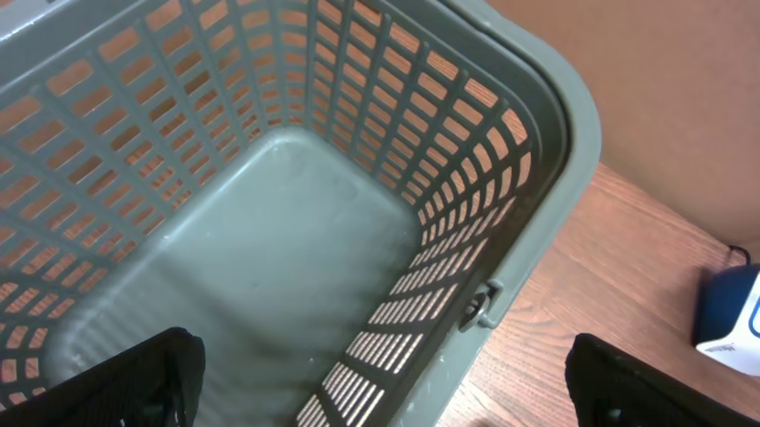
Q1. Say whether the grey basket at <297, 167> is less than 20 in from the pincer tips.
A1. yes

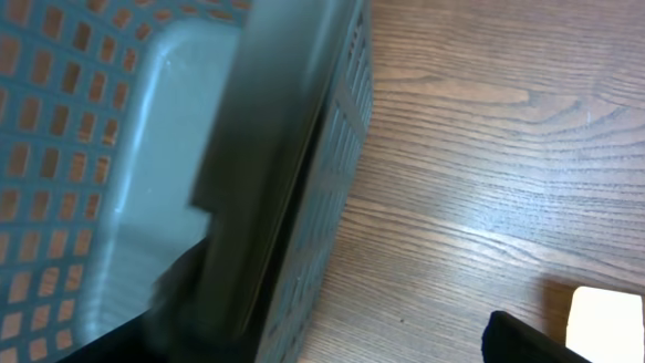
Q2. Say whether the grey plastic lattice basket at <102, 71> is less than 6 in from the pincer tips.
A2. no

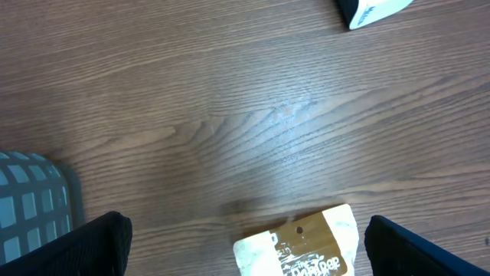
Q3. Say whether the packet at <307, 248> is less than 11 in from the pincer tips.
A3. yes

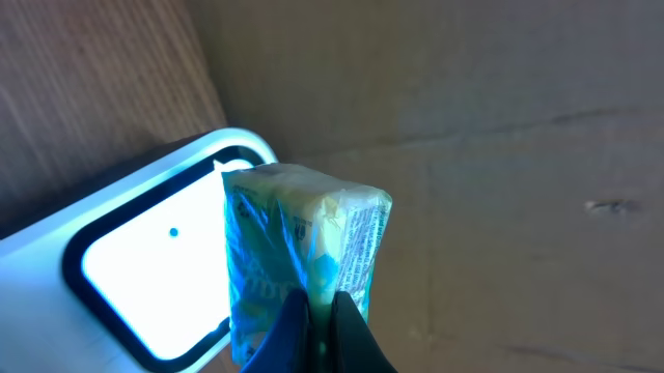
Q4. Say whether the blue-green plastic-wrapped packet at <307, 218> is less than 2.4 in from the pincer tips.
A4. yes

